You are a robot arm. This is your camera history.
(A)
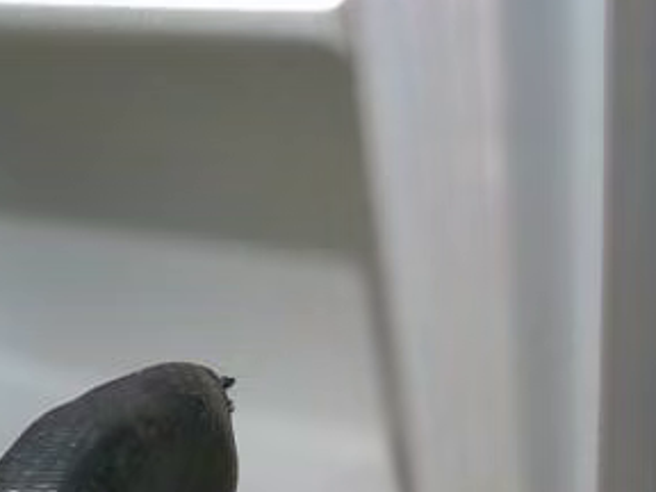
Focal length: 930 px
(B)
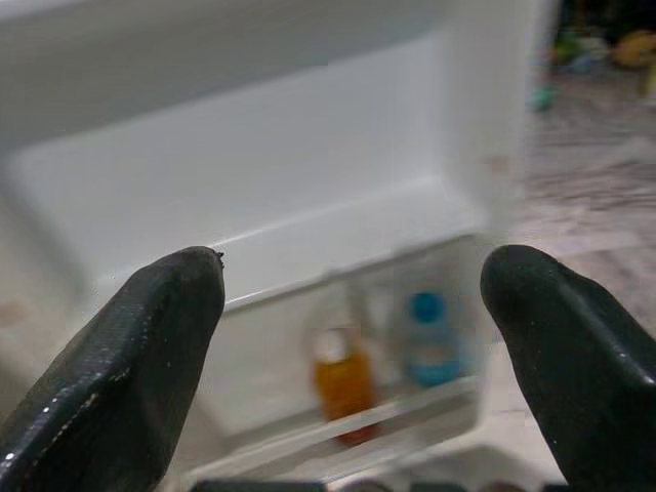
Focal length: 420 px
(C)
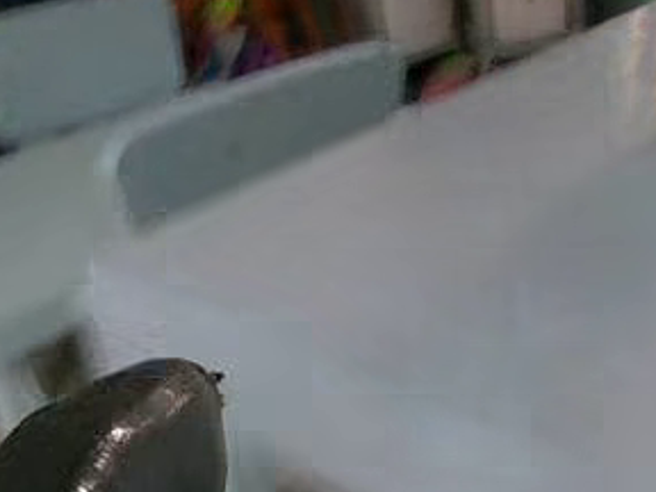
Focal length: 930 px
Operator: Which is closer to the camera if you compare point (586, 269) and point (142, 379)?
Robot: point (142, 379)
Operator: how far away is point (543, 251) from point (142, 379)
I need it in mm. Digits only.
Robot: 227
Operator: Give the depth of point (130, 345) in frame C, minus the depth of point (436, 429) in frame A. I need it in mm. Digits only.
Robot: 52
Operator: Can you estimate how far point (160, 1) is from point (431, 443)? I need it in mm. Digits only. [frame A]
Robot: 146
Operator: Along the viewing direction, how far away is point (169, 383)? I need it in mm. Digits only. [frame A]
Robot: 89
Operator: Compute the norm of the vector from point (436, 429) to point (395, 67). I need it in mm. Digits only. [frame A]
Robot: 109
